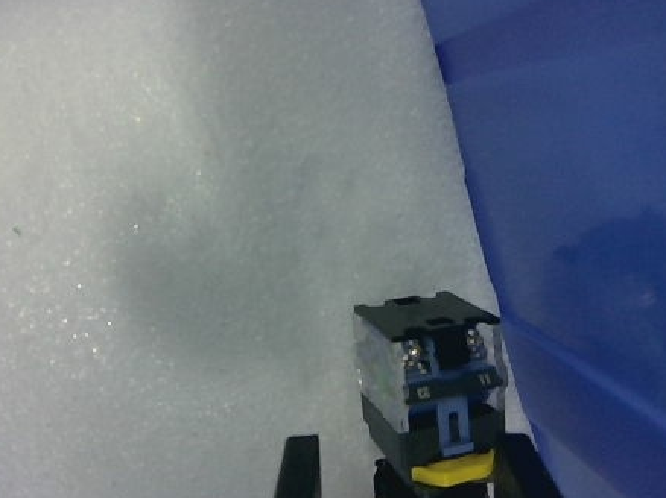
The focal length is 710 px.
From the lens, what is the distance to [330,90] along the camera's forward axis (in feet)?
0.645

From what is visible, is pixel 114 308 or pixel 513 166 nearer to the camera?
pixel 513 166

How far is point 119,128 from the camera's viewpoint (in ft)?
0.622

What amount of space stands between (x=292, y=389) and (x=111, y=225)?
6.9 cm

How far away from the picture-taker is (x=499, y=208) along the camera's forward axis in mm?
190

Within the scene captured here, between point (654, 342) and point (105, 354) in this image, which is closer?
point (654, 342)

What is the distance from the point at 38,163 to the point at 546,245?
132mm

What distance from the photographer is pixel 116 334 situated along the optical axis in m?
0.196

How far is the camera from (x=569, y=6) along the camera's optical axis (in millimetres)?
126

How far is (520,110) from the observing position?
16.0 centimetres

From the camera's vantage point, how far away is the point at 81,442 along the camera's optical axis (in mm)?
198

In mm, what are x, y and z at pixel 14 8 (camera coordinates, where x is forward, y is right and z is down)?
(182, -82, -62)

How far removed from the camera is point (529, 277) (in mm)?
184

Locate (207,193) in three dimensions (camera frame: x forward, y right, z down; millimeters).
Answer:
(195, -35, -15)

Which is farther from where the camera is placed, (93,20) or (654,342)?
(93,20)

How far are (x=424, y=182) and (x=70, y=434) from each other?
0.122m

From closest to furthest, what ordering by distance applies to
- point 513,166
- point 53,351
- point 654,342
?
point 654,342 → point 513,166 → point 53,351

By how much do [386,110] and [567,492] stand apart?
125 mm

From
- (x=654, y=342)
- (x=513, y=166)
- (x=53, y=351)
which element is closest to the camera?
(x=654, y=342)

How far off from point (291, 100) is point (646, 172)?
10.4 centimetres

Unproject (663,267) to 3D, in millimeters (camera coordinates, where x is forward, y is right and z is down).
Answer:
(125, 59, 3)

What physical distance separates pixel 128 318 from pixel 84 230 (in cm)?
2.7

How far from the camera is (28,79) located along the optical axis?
185 millimetres
